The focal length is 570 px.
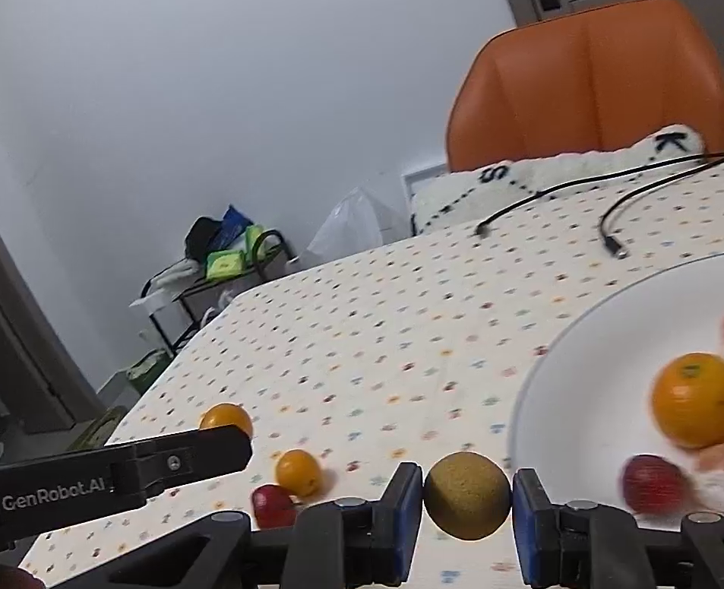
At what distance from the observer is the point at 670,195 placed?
1.382 feet

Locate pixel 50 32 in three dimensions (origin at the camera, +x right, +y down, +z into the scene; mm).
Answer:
(-1356, -1099, 1938)

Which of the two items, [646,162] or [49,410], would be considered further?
[49,410]

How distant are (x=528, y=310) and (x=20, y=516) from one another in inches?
12.41

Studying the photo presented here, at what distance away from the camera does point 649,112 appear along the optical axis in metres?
0.734

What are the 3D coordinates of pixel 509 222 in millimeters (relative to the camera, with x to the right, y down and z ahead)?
(134, -68, 510)

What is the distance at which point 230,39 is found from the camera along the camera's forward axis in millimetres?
1773

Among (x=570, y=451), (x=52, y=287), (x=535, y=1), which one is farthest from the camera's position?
(x=52, y=287)

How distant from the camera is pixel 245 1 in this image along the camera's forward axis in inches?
66.63

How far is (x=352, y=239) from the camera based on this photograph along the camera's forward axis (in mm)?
1717

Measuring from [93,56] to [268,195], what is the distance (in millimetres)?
967

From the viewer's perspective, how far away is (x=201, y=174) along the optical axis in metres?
2.066

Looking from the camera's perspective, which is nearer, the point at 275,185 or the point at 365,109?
the point at 365,109

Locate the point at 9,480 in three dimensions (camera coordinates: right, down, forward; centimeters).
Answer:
(-8.8, 4.1, 11.3)

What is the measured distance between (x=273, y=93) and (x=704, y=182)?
5.384 ft

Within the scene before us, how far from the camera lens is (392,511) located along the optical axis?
0.103 meters

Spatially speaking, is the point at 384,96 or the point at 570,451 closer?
the point at 570,451

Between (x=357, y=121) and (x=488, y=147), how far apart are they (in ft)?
3.243

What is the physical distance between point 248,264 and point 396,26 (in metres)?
0.921

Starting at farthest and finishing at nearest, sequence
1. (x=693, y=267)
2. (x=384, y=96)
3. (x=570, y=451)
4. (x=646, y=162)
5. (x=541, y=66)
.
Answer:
(x=384, y=96) → (x=541, y=66) → (x=646, y=162) → (x=693, y=267) → (x=570, y=451)

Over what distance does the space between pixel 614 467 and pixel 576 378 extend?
1.78 inches

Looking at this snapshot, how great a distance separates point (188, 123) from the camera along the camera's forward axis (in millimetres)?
1974

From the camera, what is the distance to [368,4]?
159.7 cm
